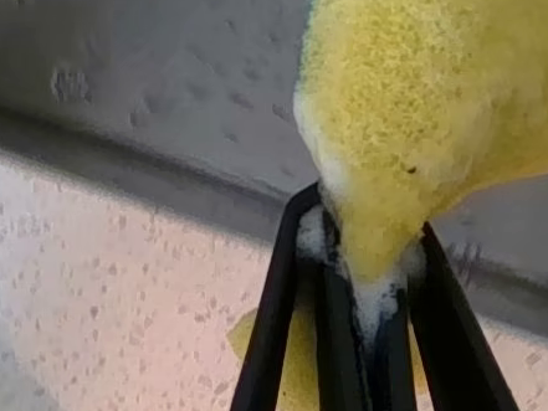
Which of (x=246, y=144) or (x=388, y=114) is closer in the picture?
(x=388, y=114)

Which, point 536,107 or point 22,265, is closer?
point 536,107

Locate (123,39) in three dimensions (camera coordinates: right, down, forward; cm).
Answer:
(-10.2, -11.3, 54.8)

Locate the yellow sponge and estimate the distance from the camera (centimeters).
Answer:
(498,6), 9.4 centimeters

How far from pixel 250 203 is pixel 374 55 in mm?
418

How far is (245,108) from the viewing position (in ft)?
1.745

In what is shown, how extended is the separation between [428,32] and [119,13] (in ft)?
1.589

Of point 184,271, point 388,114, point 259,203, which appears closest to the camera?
point 388,114

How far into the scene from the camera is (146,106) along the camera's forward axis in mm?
543

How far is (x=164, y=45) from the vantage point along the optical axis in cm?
54.3

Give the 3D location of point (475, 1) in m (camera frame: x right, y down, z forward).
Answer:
(0.023, -0.024, 0.094)

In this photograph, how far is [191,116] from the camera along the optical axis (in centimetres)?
53.7

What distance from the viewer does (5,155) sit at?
0.334 metres

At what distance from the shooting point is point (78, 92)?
552 mm

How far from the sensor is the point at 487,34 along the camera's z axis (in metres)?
0.094

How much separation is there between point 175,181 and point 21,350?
0.210 meters

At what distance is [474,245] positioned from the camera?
0.506 meters

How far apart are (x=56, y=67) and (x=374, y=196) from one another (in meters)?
0.494
